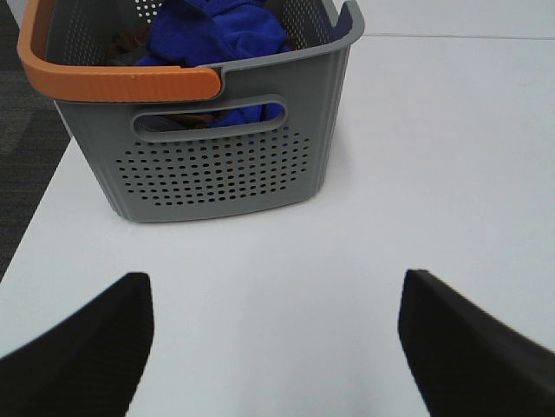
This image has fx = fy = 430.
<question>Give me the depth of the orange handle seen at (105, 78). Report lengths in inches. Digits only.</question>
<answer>11.4</answer>
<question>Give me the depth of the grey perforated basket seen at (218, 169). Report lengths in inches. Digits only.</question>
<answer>15.2</answer>
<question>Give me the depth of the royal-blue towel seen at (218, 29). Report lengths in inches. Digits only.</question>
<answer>18.3</answer>
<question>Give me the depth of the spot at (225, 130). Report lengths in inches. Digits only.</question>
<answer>13.6</answer>
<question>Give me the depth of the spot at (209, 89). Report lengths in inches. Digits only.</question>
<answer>11.9</answer>
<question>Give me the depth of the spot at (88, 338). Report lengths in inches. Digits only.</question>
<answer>3.3</answer>
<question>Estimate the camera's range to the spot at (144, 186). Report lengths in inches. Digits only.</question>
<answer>15.4</answer>
